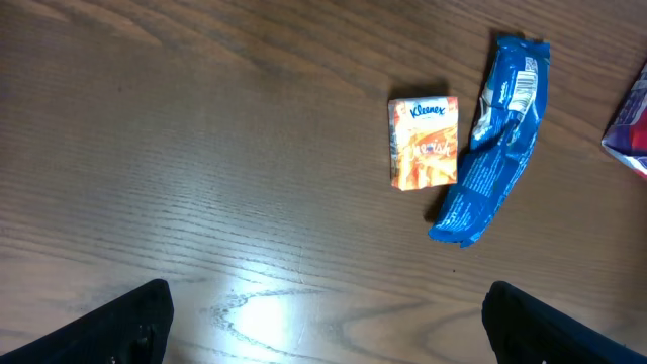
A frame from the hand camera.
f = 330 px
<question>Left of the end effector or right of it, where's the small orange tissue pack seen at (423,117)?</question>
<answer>Right.</answer>
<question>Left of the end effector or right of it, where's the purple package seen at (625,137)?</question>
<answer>Right.</answer>
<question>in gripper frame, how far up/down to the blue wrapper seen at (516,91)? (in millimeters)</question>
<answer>Up by 21 mm.</answer>
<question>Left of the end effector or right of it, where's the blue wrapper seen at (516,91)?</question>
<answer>Right.</answer>
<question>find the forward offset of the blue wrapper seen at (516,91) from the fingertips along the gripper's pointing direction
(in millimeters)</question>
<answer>About 207 mm.</answer>
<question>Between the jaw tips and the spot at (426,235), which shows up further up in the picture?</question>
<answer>The spot at (426,235).</answer>
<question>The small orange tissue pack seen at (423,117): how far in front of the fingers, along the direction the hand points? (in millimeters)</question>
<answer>About 186 mm.</answer>
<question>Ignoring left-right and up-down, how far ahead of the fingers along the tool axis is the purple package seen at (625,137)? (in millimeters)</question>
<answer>About 236 mm.</answer>
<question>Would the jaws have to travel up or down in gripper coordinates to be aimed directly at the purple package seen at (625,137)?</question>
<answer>Down.</answer>
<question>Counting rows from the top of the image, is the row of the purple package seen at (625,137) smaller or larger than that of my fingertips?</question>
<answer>Smaller.</answer>
